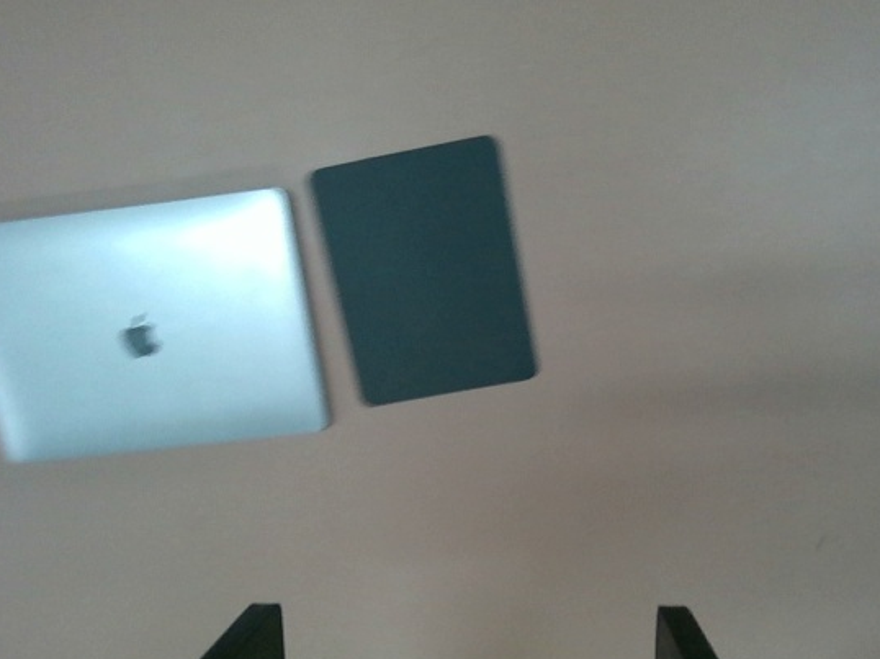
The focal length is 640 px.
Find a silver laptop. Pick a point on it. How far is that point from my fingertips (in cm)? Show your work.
Where the fingertips would meet: at (469, 639), depth ≈ 16.4 cm
Silver laptop: at (149, 326), depth ≈ 55.2 cm
Ahead = object depth - fingertip depth = 55.2 - 16.4 = 38.8 cm
Right of the fingertips ≈ -30.5 cm
Down from the fingertips ≈ -12.7 cm
Total distance = √(ahead² + right² + down²) = √(38.8² + (-30.5)² + (-12.7)²) = 51.0 cm
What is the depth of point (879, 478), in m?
0.588
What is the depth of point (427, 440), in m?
0.582
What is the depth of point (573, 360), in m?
0.562
